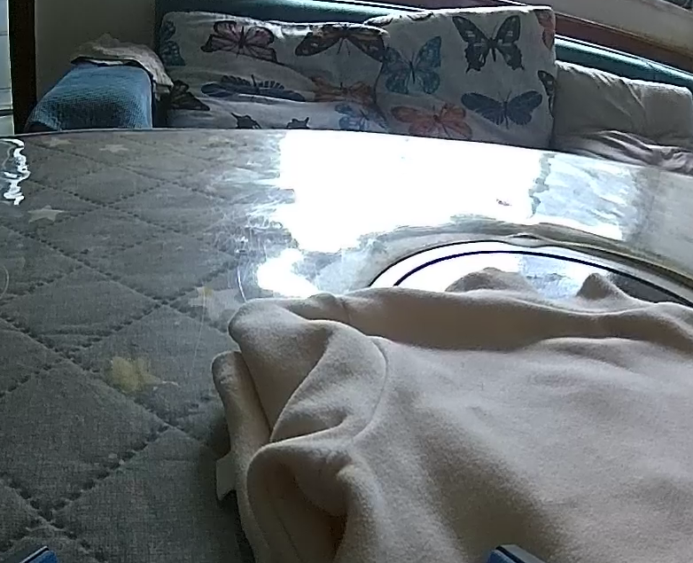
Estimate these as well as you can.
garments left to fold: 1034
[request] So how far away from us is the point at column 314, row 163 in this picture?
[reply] 47.8 centimetres, roughly.
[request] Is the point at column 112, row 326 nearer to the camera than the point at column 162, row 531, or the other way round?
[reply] Going with the point at column 162, row 531.
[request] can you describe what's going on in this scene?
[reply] a cream-coloured piece of fabric, probably a garment, lies loosely folded on a table with a shiny clear cover over a grey quilted pattern with stars. behind it there's a blue-green sofa with butterfly-print cushions, and bright light is glaring off the tabletop.
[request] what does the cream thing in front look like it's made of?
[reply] soft fleecy fabric
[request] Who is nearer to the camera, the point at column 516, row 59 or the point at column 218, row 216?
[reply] The point at column 218, row 216.
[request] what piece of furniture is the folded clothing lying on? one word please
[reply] table
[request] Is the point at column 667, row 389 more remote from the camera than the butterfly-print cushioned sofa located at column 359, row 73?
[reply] No.
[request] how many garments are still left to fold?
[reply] there are 1034 garments left to fold.
